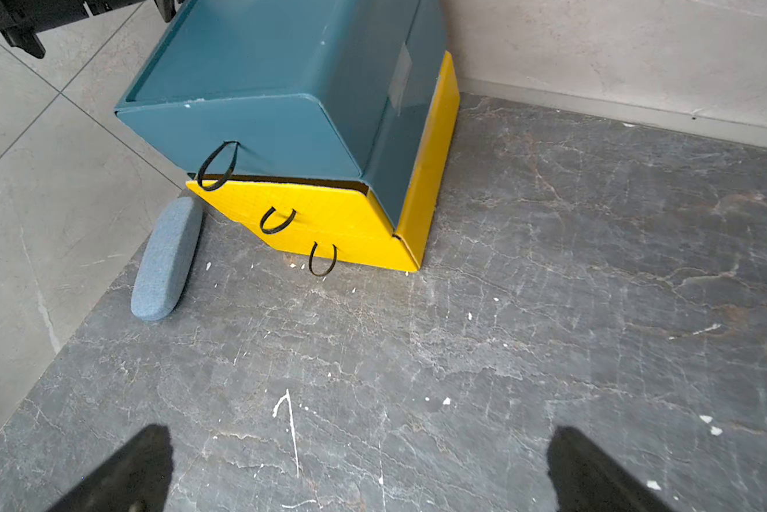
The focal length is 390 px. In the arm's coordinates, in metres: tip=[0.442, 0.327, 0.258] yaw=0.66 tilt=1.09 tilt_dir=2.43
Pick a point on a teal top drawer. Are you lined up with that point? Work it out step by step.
Teal top drawer: at (288, 30)
Where the gripper would land if lowered vertically: (491, 485)
Gap right in the image ~ -0.064 m
Gap up in the image ~ 0.221 m
Image right, in the arm's axes = (cos(yaw), sin(yaw)) = (cos(0.66), sin(0.66)) = (0.790, 0.613)
Image up, in the arm's axes = (-sin(yaw), cos(yaw)) = (-0.613, 0.790)
Move = gap right * image right + gap up * image up = -0.064 * (0.790, 0.613) + 0.221 * (-0.613, 0.790) = (-0.186, 0.135) m
Goal = tip + move = (0.442, 0.327) + (-0.186, 0.135) = (0.256, 0.462) m
Length of the move = sqrt((-0.186)**2 + 0.135**2) = 0.230 m
Lined up (within 0.02 m)? 0.230 >= 0.02, so no
